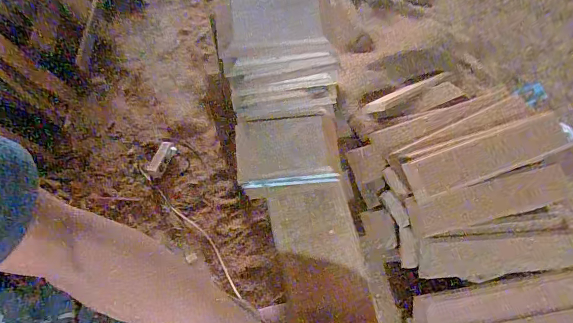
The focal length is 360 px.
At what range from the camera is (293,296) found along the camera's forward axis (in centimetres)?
62.4

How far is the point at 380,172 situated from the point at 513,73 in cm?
104.3

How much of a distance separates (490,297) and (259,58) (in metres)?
0.910

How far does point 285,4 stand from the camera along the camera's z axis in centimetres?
57.5

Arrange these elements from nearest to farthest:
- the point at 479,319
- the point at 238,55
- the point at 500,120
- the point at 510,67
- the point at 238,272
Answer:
the point at 238,55, the point at 238,272, the point at 479,319, the point at 500,120, the point at 510,67

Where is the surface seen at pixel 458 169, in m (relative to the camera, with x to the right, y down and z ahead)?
(0.479, 0.021, 1.014)

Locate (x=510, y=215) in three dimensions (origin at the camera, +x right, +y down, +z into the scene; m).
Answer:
(0.645, 0.155, 1.050)

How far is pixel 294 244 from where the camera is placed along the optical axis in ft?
2.100

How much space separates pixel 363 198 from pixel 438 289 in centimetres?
32.4

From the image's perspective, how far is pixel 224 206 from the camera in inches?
24.14

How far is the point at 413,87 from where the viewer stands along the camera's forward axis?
1.352m

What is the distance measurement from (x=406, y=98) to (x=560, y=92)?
95.5cm

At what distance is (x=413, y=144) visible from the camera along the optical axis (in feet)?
3.562

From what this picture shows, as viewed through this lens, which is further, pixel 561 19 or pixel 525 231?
pixel 561 19

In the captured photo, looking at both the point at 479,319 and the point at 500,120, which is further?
the point at 500,120

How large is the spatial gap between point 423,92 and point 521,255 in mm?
625

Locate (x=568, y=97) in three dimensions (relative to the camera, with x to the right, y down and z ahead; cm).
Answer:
(134.7, -30.5, 172.7)

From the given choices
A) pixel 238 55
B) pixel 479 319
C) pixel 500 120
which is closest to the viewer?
pixel 238 55

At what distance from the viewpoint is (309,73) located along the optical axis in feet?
1.859

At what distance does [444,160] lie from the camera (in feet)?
3.309

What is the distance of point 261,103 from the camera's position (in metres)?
0.596

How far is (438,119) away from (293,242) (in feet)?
2.364

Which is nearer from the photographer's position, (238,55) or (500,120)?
(238,55)
